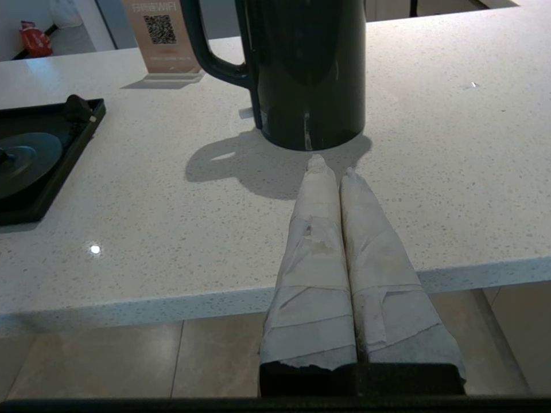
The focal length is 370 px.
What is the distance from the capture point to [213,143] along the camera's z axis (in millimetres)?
481

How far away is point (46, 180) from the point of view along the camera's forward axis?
0.447 m

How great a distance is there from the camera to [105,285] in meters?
0.340

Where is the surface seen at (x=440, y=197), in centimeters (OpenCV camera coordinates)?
(16.9, -0.9, 36.4)

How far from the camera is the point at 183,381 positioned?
43.92 inches

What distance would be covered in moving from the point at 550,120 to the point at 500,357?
81.8 centimetres

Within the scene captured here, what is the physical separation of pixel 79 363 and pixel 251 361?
54.3cm

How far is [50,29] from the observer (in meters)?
3.684

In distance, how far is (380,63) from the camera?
0.582 meters

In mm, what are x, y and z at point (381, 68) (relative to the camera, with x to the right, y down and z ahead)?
(169, -218, 572)

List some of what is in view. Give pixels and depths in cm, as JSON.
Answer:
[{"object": "kettle", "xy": [310, 75], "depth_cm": 38.3}]

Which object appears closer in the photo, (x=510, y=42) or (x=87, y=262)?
(x=87, y=262)

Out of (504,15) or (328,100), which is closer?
(328,100)

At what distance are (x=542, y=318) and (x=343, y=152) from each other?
77.3cm

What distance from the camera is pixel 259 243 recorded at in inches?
13.79

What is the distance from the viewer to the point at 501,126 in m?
0.433

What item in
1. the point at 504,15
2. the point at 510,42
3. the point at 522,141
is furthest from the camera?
the point at 504,15

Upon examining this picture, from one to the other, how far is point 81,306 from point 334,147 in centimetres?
30.7
